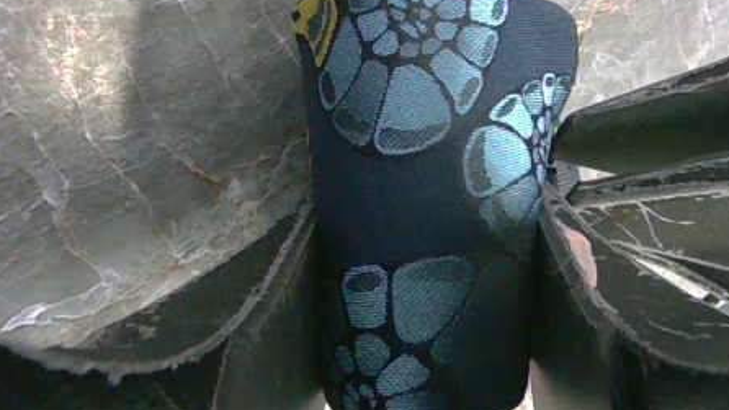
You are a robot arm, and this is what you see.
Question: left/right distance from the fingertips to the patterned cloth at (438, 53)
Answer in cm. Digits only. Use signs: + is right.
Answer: 0.2

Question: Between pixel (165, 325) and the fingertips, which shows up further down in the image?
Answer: pixel (165, 325)

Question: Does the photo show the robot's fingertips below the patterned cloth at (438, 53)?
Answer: yes

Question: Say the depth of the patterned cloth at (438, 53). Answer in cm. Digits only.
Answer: 10.8

